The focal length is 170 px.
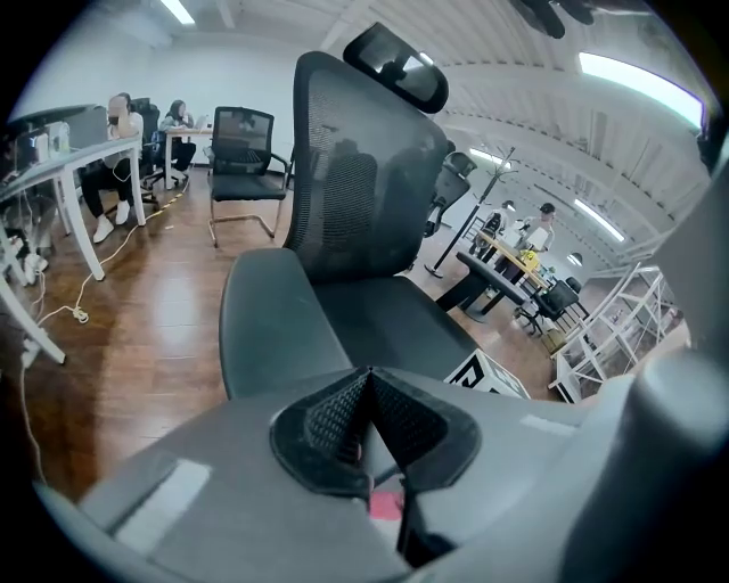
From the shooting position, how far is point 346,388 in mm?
80

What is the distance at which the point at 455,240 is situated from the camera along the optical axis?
1.811 metres

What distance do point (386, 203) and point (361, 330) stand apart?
0.325 metres

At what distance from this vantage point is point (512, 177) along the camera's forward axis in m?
3.092

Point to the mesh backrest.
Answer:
[366, 171]

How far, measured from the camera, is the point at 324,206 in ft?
1.097

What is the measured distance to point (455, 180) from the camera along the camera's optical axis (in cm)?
120.9

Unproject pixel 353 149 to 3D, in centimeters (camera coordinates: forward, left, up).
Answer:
(31.3, 2.6, 29.8)

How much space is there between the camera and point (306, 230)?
0.335 m

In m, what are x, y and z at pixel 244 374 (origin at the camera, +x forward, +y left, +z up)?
(0.079, 0.068, -0.049)

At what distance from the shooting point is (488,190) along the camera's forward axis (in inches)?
54.49

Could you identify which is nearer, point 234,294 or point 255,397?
point 255,397

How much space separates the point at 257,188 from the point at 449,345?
134.1cm

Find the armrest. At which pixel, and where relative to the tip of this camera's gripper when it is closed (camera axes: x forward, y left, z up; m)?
(268, 330), offset (-0.005, 0.074, 0.024)

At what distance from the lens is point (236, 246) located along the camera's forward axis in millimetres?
1084

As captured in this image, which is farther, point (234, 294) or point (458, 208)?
point (458, 208)

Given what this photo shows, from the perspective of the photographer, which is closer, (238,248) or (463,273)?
(238,248)

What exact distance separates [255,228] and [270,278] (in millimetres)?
1561

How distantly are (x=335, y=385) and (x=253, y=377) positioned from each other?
0.155ft
